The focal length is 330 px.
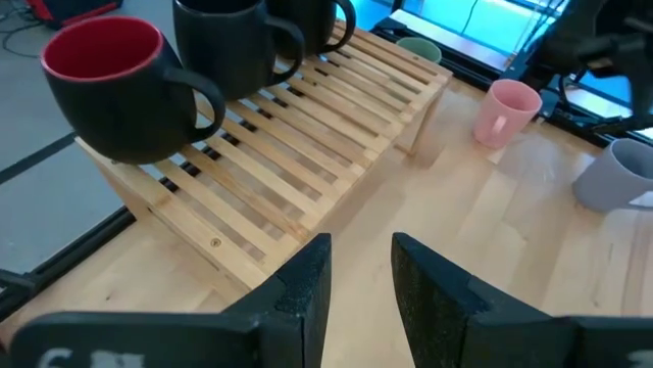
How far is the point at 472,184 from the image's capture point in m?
0.569

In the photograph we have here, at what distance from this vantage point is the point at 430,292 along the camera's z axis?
0.242ft

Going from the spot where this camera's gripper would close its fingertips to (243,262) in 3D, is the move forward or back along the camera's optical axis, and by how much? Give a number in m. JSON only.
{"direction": "forward", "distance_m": 0.169}

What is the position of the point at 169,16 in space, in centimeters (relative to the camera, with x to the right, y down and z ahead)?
(-102.3, -109.4, 209.9)

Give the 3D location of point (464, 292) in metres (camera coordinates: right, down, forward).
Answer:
(0.027, 0.021, 0.066)

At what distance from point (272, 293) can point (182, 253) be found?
0.435 meters

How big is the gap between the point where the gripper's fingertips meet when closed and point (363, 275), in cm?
36.5

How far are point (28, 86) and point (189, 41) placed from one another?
6.857ft

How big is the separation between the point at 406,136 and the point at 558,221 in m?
0.289

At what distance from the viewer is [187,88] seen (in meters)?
0.286

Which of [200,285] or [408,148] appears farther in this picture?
[408,148]

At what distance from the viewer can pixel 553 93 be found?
0.695 m

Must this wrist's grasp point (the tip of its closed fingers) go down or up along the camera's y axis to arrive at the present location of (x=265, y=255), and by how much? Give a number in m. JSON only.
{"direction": "down", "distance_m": 0.039}

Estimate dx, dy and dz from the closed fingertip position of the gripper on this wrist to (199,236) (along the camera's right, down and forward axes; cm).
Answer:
(-12.3, 2.3, 17.8)

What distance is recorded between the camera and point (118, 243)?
44.9 cm

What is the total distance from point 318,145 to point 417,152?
0.942 ft

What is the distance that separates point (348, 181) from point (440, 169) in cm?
30.2

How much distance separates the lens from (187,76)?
0.262m

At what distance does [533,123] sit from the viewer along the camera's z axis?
0.679 meters

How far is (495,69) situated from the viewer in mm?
748

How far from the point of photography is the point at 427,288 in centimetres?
7.6

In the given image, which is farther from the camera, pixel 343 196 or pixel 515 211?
pixel 515 211

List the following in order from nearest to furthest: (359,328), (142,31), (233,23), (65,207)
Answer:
(142,31), (233,23), (359,328), (65,207)

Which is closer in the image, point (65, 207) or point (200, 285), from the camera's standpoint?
point (200, 285)

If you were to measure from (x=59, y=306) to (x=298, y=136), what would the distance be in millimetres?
357

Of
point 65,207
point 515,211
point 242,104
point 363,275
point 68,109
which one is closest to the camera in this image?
point 68,109

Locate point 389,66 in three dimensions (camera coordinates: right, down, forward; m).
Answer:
(0.084, -0.168, 0.460)
